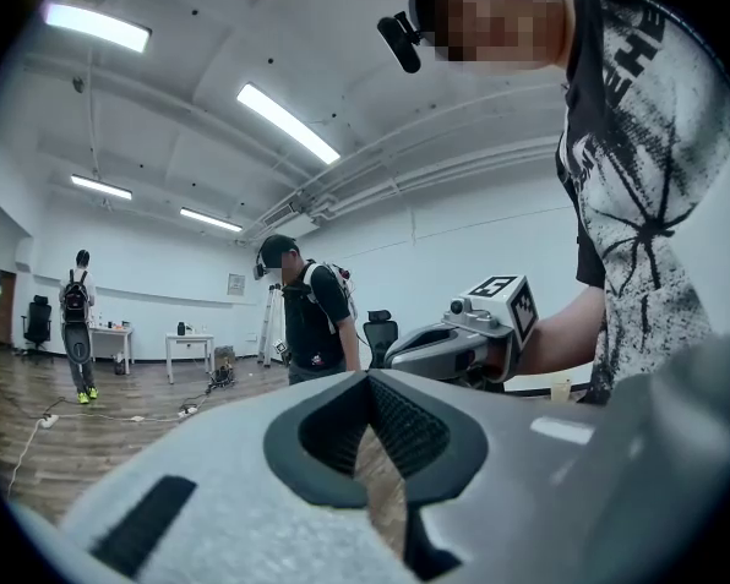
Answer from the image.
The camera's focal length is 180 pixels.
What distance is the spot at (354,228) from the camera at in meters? ~3.43 metres
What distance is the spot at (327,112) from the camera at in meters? ~1.90 metres
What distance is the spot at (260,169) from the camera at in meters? ~2.48 metres
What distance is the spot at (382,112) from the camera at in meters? ~1.97 metres
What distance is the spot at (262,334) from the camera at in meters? ~4.42 metres
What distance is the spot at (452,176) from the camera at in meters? ~2.05 metres
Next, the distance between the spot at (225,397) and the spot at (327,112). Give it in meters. ~4.42 metres
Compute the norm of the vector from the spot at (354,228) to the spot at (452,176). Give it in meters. ~1.96 metres
